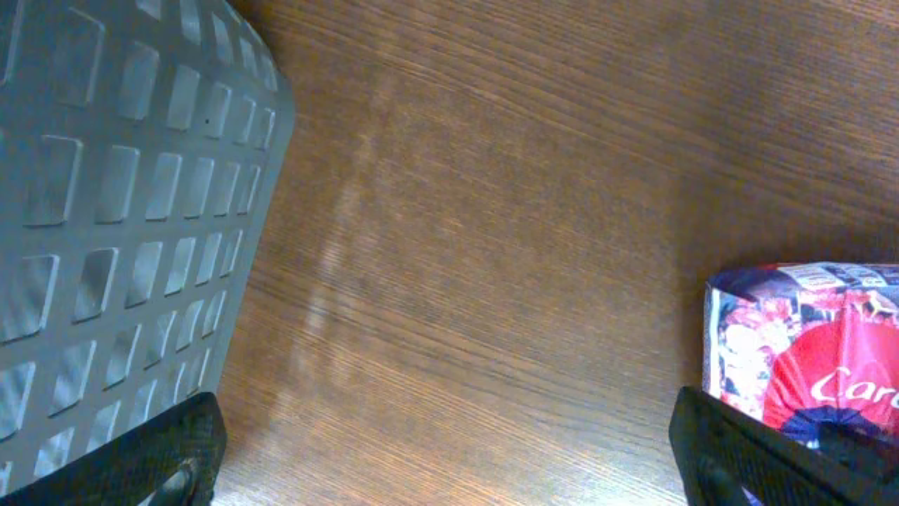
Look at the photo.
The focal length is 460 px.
In gripper coordinates, the offset from the fingertips to the grey basket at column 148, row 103 is 105 millimetres to the left, 50 millimetres up and 94 millimetres forward.
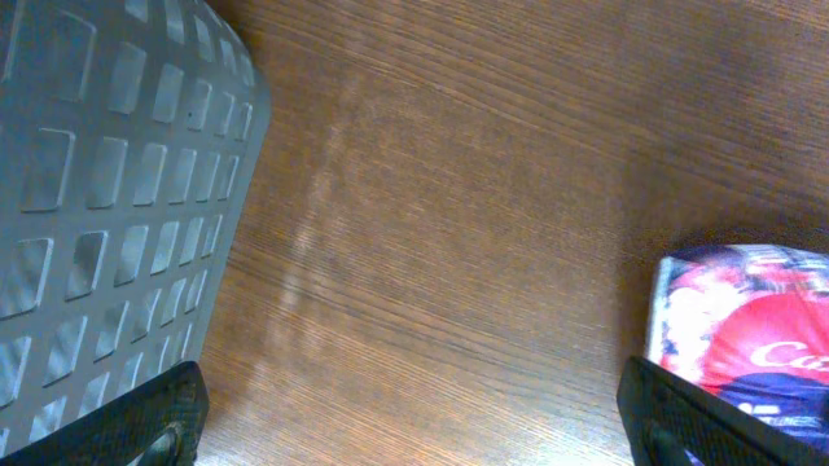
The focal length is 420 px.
In gripper coordinates, the offset from the fingertips to the grey basket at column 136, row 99 is 106 millimetres to the left, 49 millimetres up and 94 millimetres forward.
